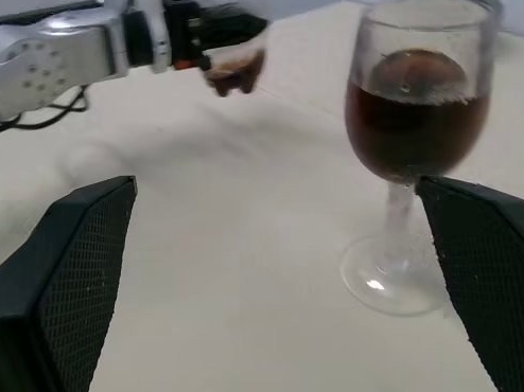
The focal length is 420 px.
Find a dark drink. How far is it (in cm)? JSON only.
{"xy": [413, 123], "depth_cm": 18.2}
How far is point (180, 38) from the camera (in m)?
0.361
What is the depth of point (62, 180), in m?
0.410
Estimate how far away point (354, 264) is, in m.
0.288
